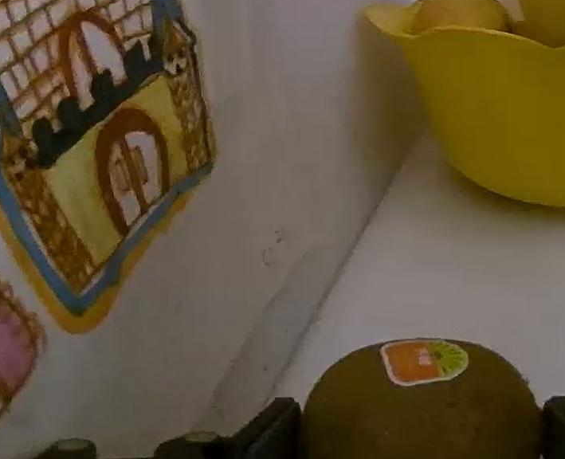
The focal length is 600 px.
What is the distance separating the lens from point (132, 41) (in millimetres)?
146

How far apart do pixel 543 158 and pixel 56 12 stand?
0.200 m

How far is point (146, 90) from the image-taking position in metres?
0.151

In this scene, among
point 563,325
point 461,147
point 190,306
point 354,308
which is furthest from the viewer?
point 461,147

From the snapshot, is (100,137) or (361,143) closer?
(100,137)

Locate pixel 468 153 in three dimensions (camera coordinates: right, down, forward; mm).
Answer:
(87, -37, 269)

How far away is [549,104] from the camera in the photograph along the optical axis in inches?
8.42

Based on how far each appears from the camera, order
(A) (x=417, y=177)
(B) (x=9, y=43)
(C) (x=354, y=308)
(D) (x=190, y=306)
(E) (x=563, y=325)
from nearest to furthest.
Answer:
(B) (x=9, y=43) < (D) (x=190, y=306) < (E) (x=563, y=325) < (C) (x=354, y=308) < (A) (x=417, y=177)

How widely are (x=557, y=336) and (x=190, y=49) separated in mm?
159

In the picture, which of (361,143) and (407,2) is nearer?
(361,143)

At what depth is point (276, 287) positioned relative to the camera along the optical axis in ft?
0.698

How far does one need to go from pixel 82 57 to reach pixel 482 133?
0.182m

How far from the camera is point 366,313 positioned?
0.238m

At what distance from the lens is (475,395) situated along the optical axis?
0.126m

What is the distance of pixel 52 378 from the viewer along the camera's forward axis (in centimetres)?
11.7

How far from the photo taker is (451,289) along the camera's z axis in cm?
23.6

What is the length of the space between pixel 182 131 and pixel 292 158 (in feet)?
0.236

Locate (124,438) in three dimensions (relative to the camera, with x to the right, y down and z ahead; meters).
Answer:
(-0.040, 0.049, 0.133)

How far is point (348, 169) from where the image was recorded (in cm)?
27.9

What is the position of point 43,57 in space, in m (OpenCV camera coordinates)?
(-0.054, -0.038, 0.120)

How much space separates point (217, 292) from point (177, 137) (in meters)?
0.048

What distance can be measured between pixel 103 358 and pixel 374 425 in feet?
0.210

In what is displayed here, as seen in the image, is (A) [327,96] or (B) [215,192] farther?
(A) [327,96]
